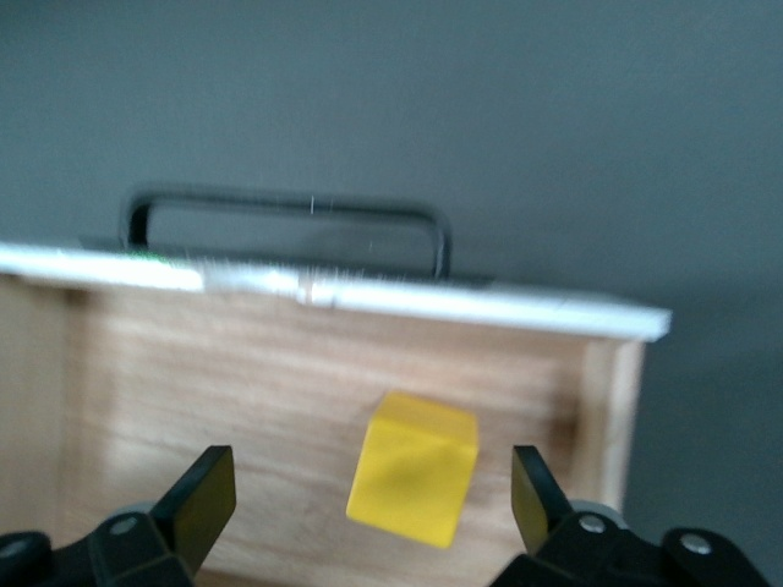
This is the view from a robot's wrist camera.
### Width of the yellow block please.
4.8 centimetres

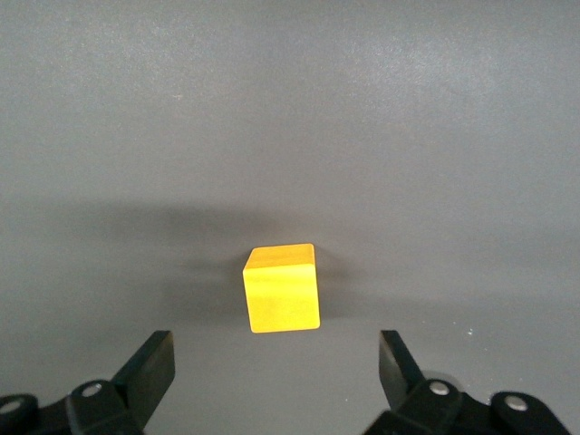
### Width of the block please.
5.0 centimetres

